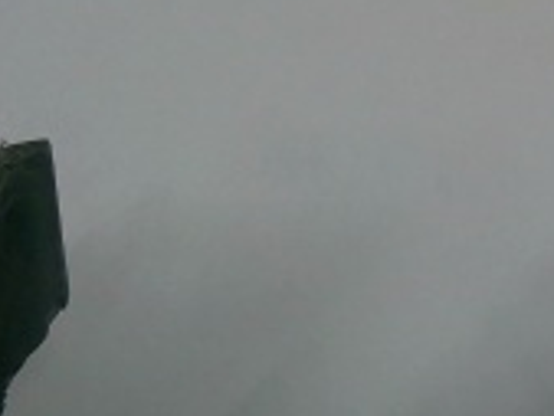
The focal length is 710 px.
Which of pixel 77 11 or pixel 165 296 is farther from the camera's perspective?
pixel 77 11

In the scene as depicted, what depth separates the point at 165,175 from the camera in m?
0.161

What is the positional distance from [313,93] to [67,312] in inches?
3.07

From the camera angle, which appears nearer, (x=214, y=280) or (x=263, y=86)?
(x=214, y=280)

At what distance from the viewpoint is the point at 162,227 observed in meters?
0.153

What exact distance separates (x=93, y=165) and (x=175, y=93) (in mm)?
28

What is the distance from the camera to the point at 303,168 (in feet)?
0.539

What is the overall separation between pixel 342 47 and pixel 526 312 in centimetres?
8.5

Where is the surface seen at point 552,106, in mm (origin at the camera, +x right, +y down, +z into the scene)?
(73, -27, 181)

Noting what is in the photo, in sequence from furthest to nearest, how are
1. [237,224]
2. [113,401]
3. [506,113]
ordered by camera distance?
1. [506,113]
2. [237,224]
3. [113,401]

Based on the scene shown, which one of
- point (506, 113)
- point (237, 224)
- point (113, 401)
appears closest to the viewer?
point (113, 401)

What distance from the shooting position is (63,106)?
0.561 feet

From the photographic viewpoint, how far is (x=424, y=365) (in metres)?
0.138

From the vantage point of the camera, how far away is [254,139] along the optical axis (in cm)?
16.9

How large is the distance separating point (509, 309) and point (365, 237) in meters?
0.034

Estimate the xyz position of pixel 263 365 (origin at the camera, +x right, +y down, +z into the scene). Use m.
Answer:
(-0.002, 0.029, 0.137)

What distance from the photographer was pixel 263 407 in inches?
5.22

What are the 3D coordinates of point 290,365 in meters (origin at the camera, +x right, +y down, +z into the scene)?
(0.003, 0.029, 0.137)

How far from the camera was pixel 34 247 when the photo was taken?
0.273 feet

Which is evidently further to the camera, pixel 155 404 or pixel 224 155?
pixel 224 155

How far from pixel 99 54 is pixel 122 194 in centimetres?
4.5

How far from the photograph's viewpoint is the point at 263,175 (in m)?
0.162
